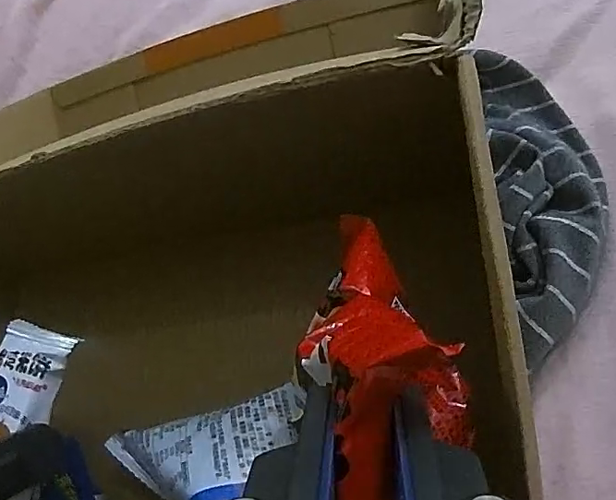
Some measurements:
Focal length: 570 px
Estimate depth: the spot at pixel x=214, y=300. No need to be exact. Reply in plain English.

Looking through the camera, the spot at pixel x=214, y=300 is about 0.27 m away.

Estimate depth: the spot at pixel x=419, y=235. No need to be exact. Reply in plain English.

Looking through the camera, the spot at pixel x=419, y=235 is about 0.24 m away.

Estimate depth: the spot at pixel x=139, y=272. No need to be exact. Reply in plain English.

Looking through the camera, the spot at pixel x=139, y=272 is about 0.29 m away.

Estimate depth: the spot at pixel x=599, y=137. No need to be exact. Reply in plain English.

Looking through the camera, the spot at pixel x=599, y=137 is about 0.29 m away.

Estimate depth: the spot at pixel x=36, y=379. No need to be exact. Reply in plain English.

Looking through the camera, the spot at pixel x=36, y=379 is about 0.19 m away.

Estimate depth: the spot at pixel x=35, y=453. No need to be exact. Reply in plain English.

Looking through the camera, the spot at pixel x=35, y=453 is about 0.17 m away.

